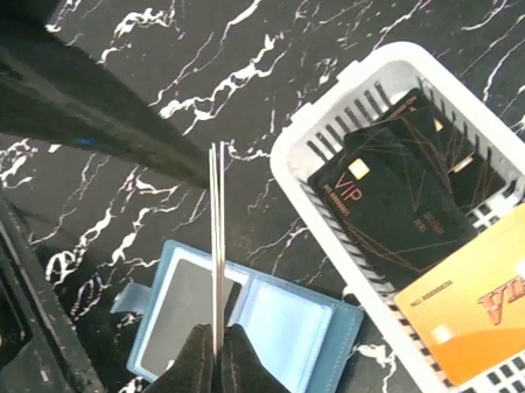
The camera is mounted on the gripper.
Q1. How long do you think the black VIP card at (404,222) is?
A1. approx. 3.8 in

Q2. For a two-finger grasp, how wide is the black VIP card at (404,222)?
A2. approx. 2.3 in

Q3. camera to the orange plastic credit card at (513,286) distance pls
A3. approx. 10.1 in

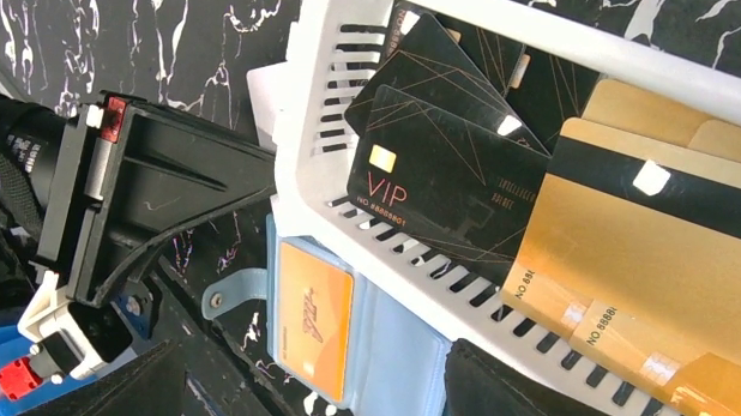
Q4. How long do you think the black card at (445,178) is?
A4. approx. 2.9 in

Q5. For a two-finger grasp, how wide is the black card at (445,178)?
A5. approx. 2.0 in

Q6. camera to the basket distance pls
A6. approx. 7.8 in

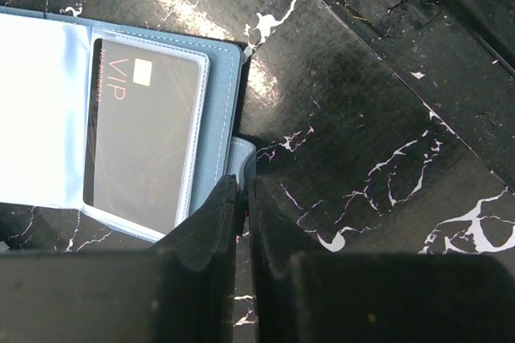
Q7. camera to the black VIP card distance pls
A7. approx. 6.6 in

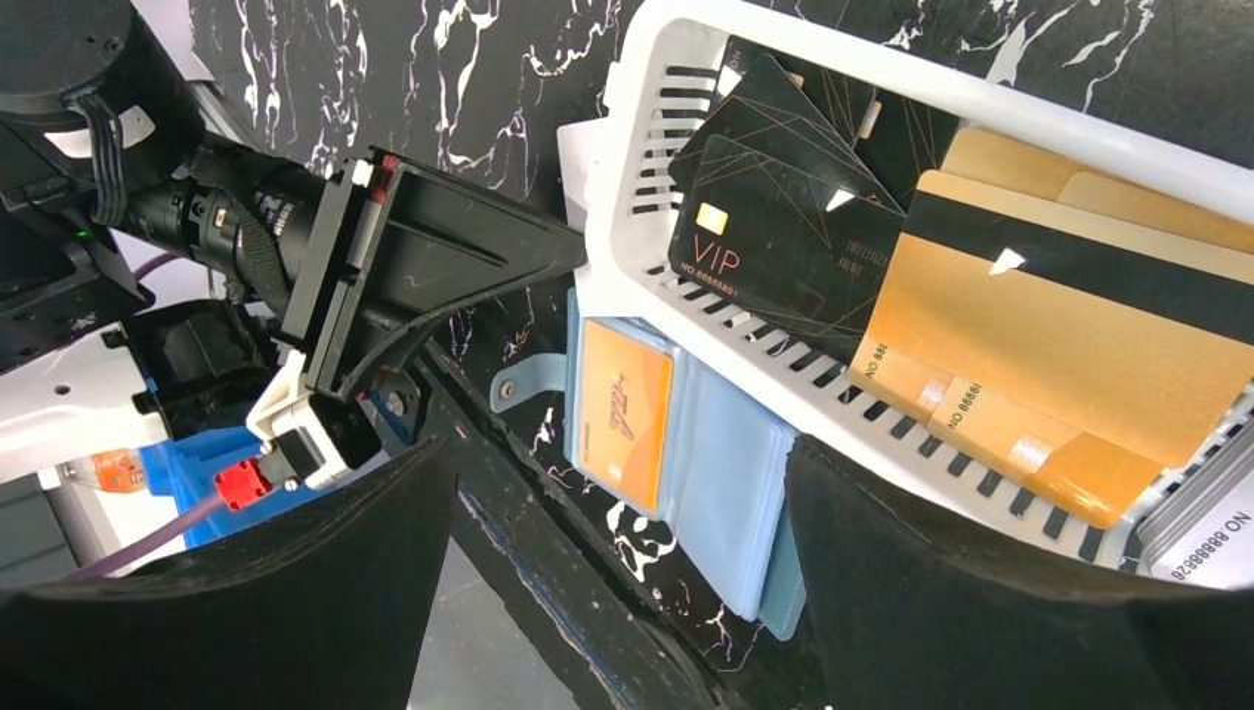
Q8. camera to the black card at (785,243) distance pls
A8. approx. 8.5 in

